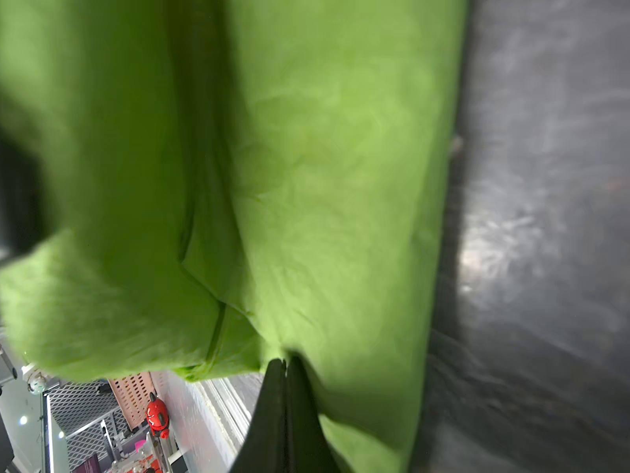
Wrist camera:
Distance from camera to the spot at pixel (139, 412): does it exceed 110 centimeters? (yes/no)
No.
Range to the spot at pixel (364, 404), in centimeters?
7.4 centimeters.
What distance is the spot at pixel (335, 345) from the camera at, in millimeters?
72 millimeters.
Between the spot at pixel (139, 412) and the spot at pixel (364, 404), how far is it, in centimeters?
91.0 centimeters.
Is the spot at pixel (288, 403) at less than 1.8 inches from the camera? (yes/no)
No.
